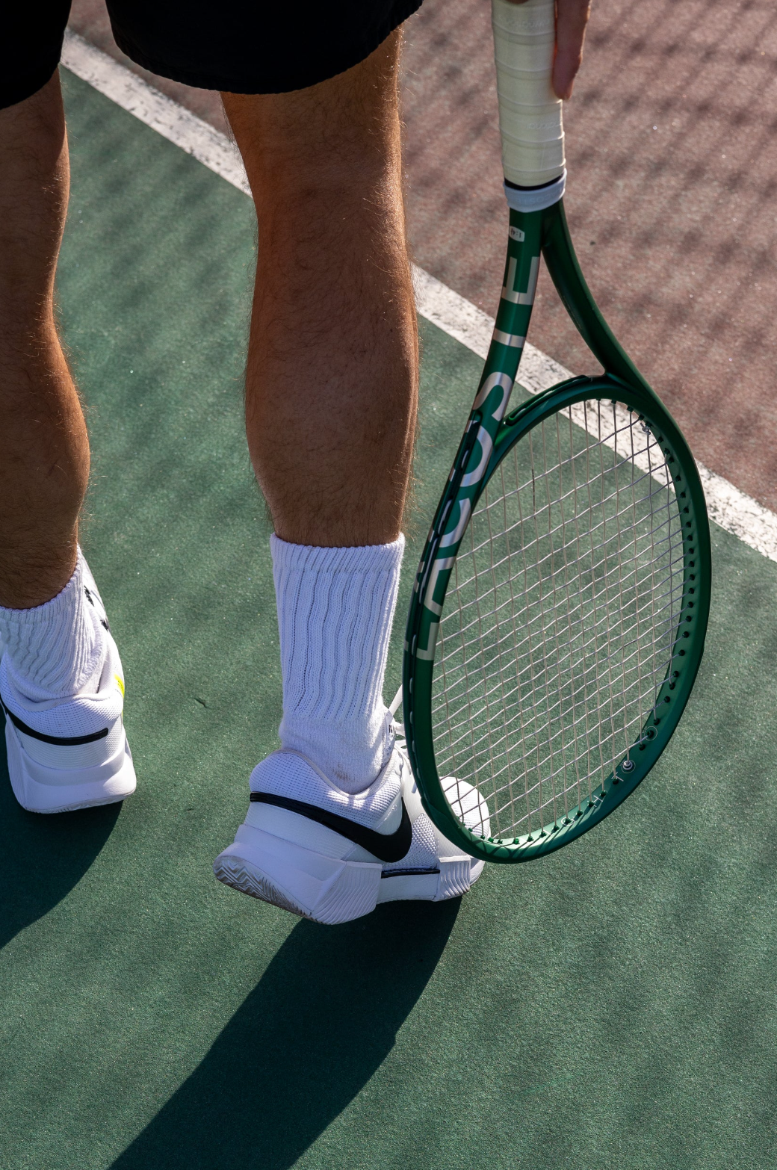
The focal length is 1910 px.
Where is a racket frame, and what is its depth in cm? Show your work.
Location: (464, 504)
Edges: (533, 855), (562, 200)
Size in pixels = √((562 - 533)² + (855 - 200)²) = 656 px
True size ≈ 45.4 cm
Depth = focal length × true size / size in pixels = 1910 × 45.4 / 656 = 132.2 cm
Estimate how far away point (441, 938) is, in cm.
154.1
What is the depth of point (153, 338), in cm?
199.9
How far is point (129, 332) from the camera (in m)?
2.007
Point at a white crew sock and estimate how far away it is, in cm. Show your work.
Location: (336, 653)
Edges: (334, 550), (345, 791)
Size in pixels = √((345 - 334)² + (791 - 550)²) = 241 px
True size ≈ 17.1 cm
Depth = focal length × true size / size in pixels = 1910 × 17.1 / 241 = 135.5 cm
